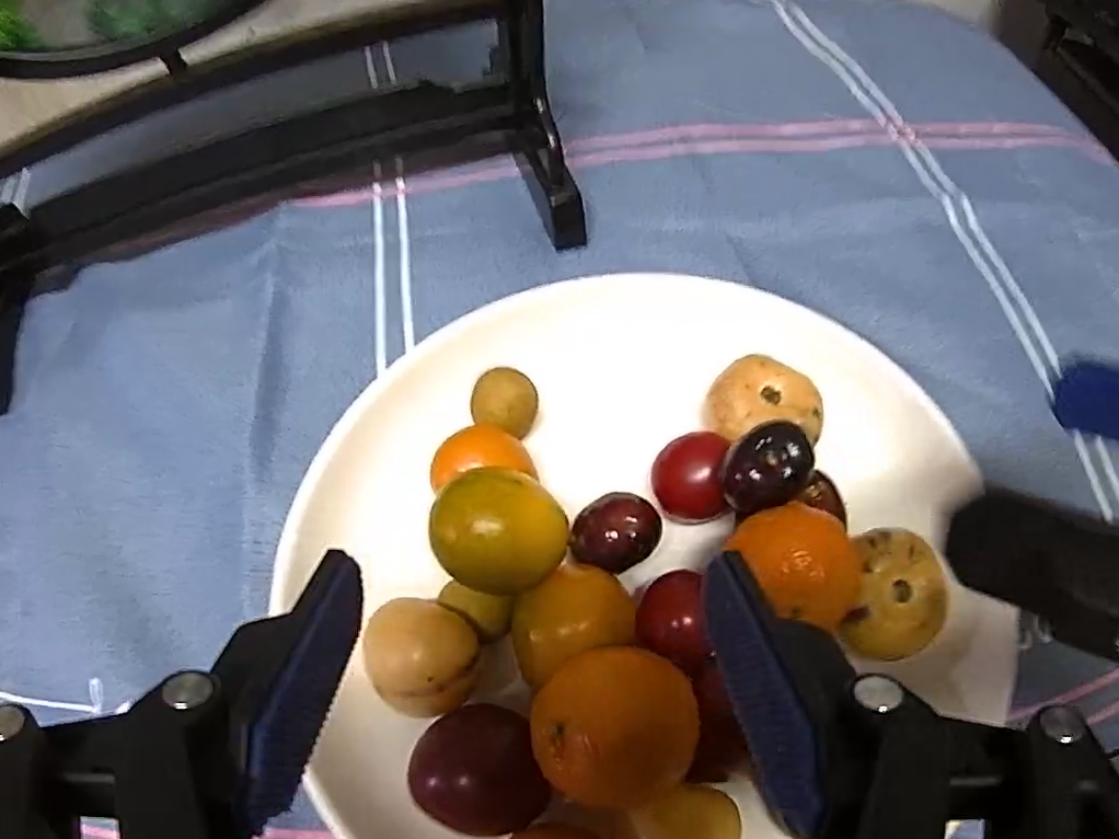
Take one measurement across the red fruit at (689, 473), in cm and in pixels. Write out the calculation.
Real span ~ 3.1 cm
Opposite edges: (688, 524), (690, 433)
Span in the image = sqrt((690 - 688)**2 + (524 - 433)**2) = 91 px
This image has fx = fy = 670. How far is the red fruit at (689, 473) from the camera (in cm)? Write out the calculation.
Distance = focal length * real span / span in the image = 670 * 3.1 / 91 = 22.8 cm
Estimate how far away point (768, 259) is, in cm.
30.8
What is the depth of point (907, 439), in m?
0.23
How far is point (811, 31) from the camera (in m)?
0.41
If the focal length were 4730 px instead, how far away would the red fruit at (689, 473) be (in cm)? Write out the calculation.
Distance = focal length * real span / span in the image = 4730 * 3.1 / 91 = 161.1 cm
